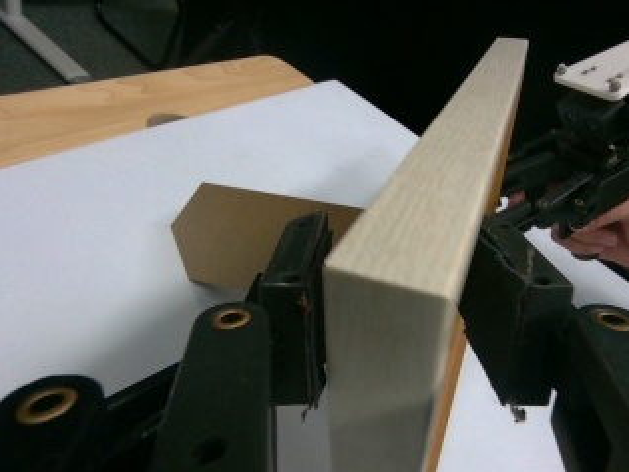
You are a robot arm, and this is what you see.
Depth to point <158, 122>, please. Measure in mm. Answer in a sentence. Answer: From the viewpoint of this photo, point <158, 122> is 412mm away.
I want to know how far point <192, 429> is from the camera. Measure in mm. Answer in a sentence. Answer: Seen from the camera, point <192, 429> lies at a depth of 52mm.
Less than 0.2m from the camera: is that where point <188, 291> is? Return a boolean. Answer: false
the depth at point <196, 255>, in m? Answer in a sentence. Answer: Point <196, 255> is at a depth of 0.271m.
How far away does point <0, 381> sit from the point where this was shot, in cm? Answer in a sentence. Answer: The depth of point <0, 381> is 20.7cm.
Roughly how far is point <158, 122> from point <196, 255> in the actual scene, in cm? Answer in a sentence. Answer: The estimated distance from point <196, 255> to point <158, 122> is 19.6cm.
